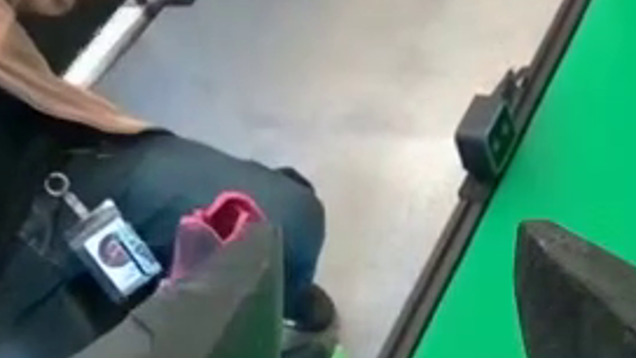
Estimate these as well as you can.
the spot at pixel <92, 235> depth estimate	77 cm
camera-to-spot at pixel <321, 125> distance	192 cm
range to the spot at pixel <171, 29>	243 cm
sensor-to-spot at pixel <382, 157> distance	179 cm
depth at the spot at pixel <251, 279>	9 cm
